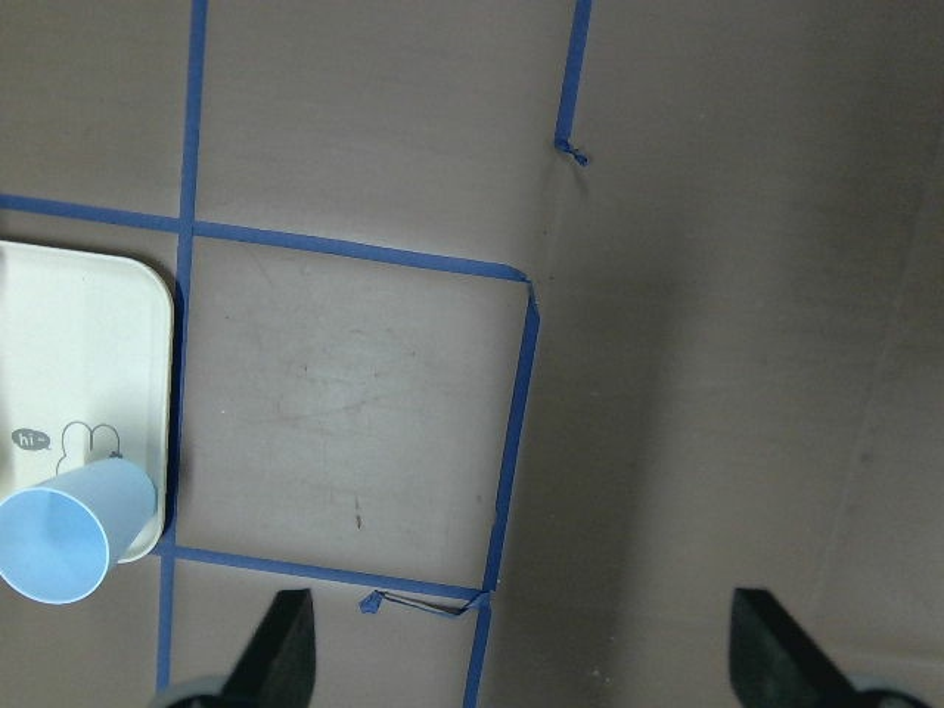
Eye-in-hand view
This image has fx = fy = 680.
**Question:** the cup at pixel (67, 527) less than 100 centimeters from the end effector fingertips
True or false?
**Answer:** true

